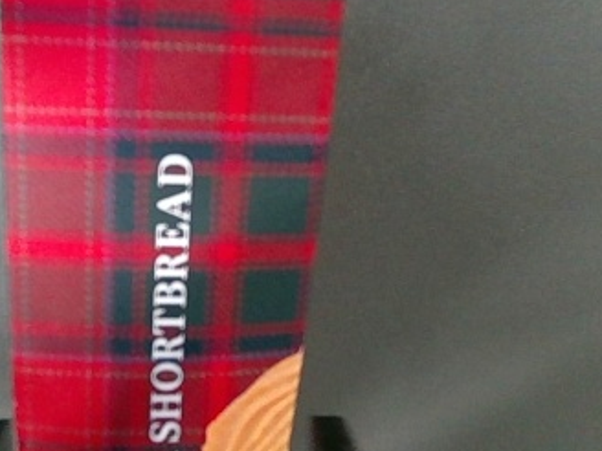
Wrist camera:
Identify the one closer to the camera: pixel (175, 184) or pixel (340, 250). pixel (175, 184)
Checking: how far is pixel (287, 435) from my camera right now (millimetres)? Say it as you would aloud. one hundred eight millimetres
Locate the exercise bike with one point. exercise bike not found
